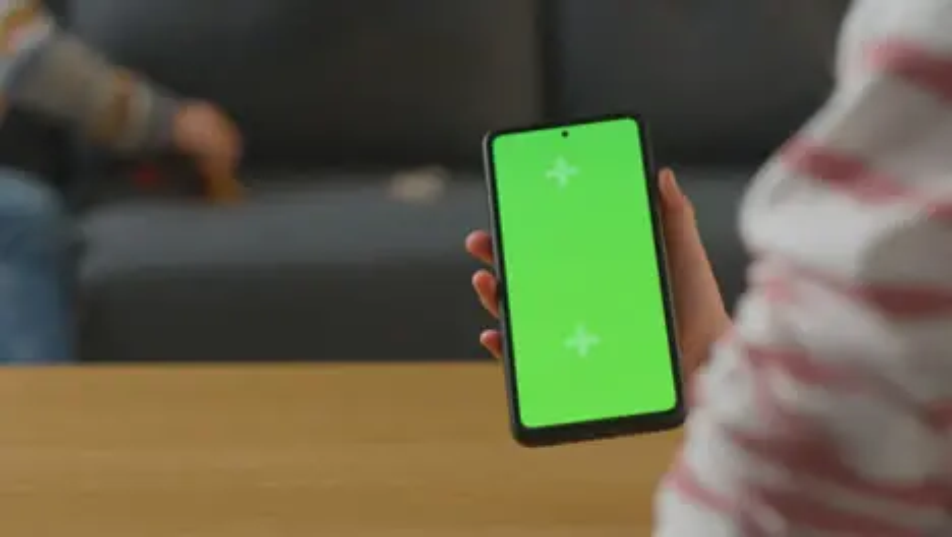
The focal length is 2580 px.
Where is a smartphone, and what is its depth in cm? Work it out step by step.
Pixel: (582, 283)
Edge pixels: (566, 125), (599, 438)
Size in pixels = √((599 − 566)² + (438 − 125)²) = 315 px
True size ≈ 15.5 cm
Depth = focal length × true size ÷ size in pixels = 2580 × 15.5 ÷ 315 = 127.0 cm
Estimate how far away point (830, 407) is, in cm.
84.4
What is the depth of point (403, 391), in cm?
141.9
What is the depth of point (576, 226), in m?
1.278
